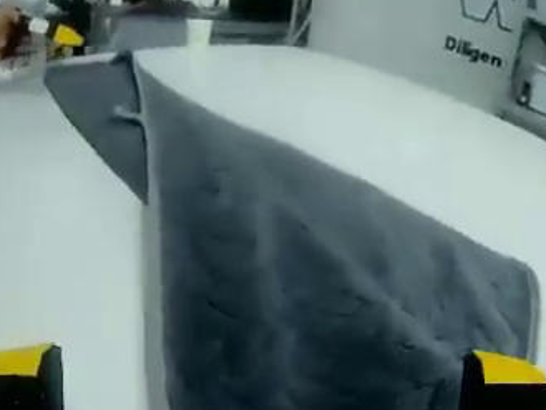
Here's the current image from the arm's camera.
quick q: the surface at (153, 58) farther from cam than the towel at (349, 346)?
yes

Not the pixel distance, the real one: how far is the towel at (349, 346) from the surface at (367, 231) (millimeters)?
108

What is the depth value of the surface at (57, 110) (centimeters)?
37.2

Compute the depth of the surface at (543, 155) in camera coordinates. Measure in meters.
0.592

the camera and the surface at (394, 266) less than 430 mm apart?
yes

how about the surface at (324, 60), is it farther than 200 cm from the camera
no

